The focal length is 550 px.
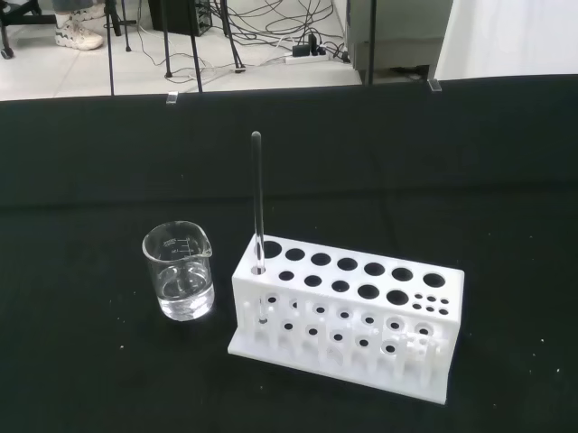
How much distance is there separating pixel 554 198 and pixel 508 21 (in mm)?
882

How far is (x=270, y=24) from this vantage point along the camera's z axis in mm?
3261

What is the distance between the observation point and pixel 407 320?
1.731 feet

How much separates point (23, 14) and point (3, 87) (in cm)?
80.3

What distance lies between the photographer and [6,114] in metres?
1.013

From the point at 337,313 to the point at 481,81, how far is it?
696 mm

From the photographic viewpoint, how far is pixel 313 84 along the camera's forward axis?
105.90 inches

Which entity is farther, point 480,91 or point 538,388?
point 480,91

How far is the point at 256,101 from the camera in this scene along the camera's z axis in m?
1.029

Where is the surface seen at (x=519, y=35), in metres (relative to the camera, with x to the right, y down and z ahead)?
(0.589, -0.472, 1.441)

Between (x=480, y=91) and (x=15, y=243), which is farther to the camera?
(x=480, y=91)

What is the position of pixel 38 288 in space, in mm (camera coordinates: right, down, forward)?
(-310, 87, 681)

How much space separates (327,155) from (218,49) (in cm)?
235.1

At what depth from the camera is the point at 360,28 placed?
2401 mm

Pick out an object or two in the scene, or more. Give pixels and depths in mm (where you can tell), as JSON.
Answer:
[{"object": "glass rod", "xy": [256, 193]}, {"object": "beaker", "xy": [179, 282]}, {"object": "white test tube rack", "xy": [347, 311], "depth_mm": 552}]

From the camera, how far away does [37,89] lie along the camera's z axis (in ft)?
8.761

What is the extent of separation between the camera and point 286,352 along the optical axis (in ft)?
1.938

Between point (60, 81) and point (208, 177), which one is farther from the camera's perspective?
point (60, 81)
